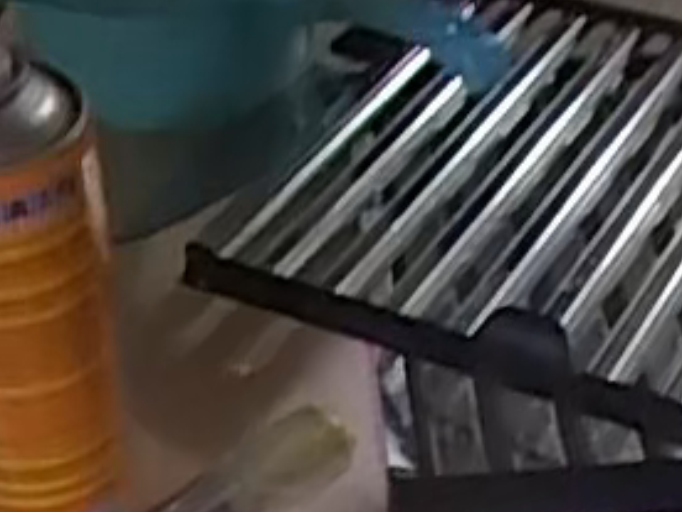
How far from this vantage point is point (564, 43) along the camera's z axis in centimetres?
83.5

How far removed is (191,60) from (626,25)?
235mm

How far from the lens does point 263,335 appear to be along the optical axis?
690mm

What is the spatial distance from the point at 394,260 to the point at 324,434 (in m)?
0.195

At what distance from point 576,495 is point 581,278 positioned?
0.109 meters

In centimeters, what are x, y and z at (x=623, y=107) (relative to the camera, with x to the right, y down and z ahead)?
(14.4, -7.5, 78.8)

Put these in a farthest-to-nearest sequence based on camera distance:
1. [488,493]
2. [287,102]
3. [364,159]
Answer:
[287,102], [364,159], [488,493]

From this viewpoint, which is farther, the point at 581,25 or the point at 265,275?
the point at 581,25

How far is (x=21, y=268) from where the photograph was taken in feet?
1.623

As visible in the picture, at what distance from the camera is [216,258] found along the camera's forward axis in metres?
0.685

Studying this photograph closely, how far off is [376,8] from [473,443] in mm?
271

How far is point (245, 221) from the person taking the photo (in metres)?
0.722

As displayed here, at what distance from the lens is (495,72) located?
79.5 cm

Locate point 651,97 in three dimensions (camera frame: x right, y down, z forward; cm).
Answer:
(15.9, -8.1, 79.4)

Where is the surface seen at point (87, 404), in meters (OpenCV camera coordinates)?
(-0.086, 0.051, 0.539)

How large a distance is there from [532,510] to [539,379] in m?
0.052

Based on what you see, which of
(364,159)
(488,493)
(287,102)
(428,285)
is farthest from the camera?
(287,102)

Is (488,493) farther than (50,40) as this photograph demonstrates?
No

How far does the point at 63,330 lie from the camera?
0.516 metres

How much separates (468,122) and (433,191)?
60 mm

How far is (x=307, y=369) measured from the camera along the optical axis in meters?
0.680

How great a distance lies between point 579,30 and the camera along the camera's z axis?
2.773 feet

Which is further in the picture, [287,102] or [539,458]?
[287,102]
